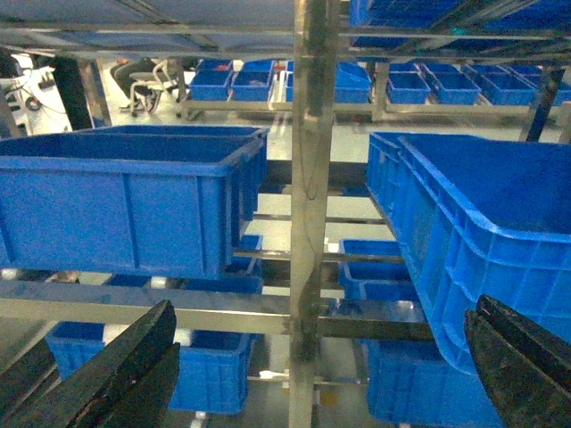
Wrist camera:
Compute the depth of the spot at pixel x=113, y=232 in camera coordinates.

50.1 cm.

Compute the depth of the spot at pixel x=24, y=247 in camera coordinates.

52.5 cm.

Compute the depth of the spot at pixel x=389, y=397 in camera coordinates.

73.3 cm.

Compute the depth of the spot at pixel x=226, y=359 in camera coordinates.

71.7 cm.

